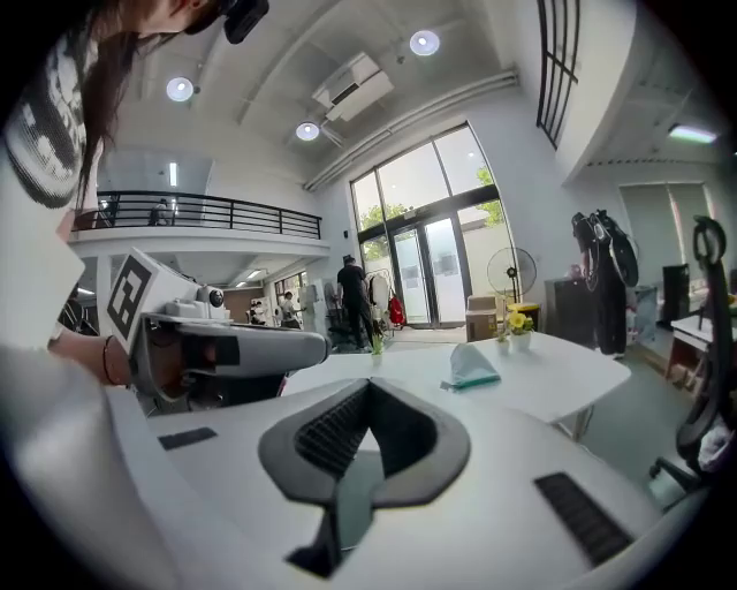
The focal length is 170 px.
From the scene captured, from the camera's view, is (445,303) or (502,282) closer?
(502,282)

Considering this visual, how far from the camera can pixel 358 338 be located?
3.432 meters

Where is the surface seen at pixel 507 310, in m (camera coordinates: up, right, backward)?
(-0.312, 2.156, -2.263)

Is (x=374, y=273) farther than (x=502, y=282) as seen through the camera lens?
Yes

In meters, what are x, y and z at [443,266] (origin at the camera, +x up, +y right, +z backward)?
(0.493, 1.574, -3.422)

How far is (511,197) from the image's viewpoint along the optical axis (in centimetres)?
225.5

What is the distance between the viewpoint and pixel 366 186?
432.3cm

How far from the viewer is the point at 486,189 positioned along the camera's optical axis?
268.7cm

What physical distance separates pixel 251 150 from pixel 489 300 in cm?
640.3

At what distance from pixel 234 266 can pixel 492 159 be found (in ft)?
21.314

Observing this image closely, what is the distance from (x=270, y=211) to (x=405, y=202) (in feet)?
10.997

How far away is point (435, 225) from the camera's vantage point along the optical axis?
3.434 meters

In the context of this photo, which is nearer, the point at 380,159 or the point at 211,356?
the point at 211,356

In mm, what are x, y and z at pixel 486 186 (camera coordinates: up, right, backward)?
(2018, 2286, -2673)

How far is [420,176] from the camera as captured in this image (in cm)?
344.7

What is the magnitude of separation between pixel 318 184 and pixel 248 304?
4.549 m

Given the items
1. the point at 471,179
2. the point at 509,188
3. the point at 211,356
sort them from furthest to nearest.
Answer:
the point at 471,179
the point at 509,188
the point at 211,356

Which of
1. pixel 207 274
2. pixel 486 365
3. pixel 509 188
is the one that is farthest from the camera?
pixel 207 274

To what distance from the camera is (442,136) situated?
2.974 meters

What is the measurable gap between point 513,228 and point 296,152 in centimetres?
572.7

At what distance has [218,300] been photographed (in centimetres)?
13.3

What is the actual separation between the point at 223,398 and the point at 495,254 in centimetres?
348.2

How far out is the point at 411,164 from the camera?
11.587ft
